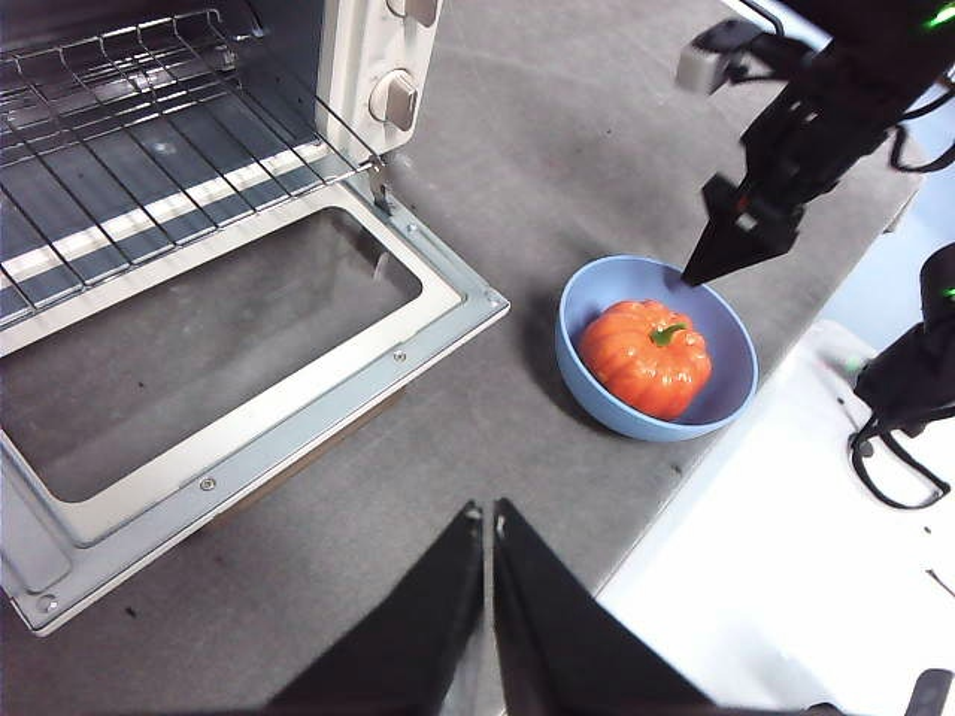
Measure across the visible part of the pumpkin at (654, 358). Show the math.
Actual span: about 8.3 cm
Edges: (594, 319), (700, 389)
Span in the image = sqrt((700 - 594)^2 + (389 - 319)^2) = 127 px
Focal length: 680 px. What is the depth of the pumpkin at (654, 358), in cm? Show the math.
Depth = focal length * actual span / span in the image = 680 * 8.3 / 127 = 44.4 cm
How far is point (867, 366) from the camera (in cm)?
54.2
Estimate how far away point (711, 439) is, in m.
0.47
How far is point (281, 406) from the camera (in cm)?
35.3
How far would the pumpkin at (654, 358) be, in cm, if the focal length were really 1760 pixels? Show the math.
Depth = focal length * actual span / span in the image = 1760 * 8.3 / 127 = 115.0 cm
